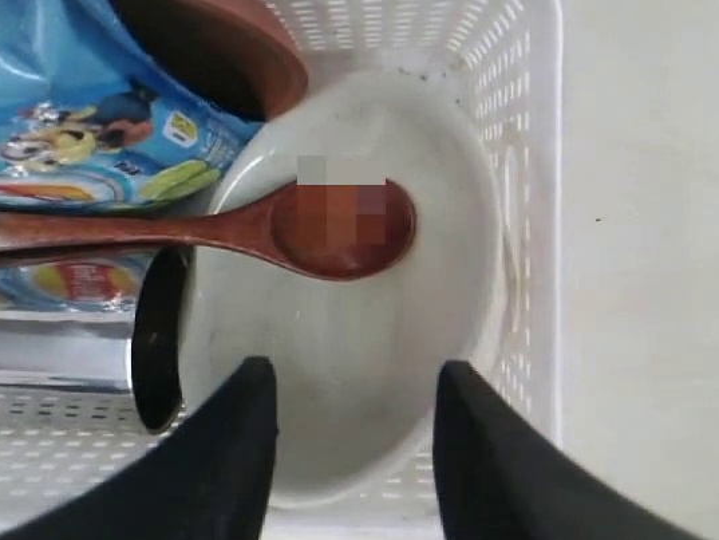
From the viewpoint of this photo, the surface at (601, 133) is 24.0 centimetres away.
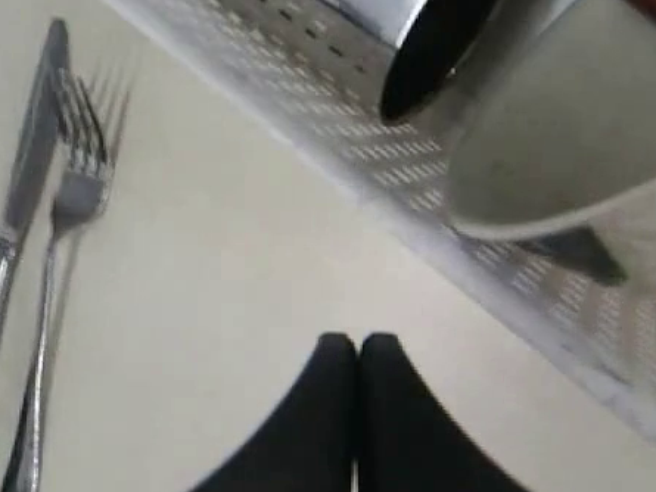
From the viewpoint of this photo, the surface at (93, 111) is 30.5 centimetres away.
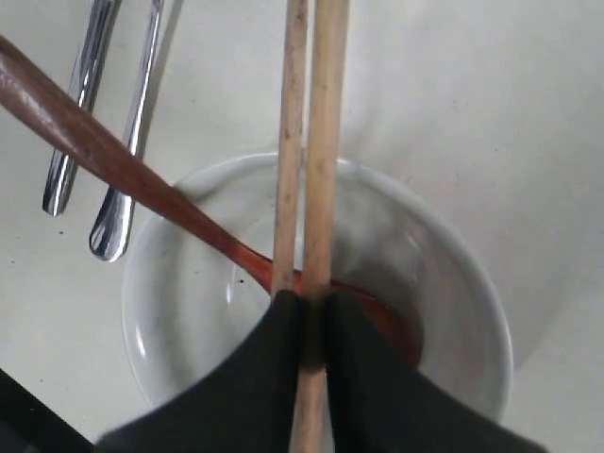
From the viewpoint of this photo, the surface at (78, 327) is 25.3 centimetres away.
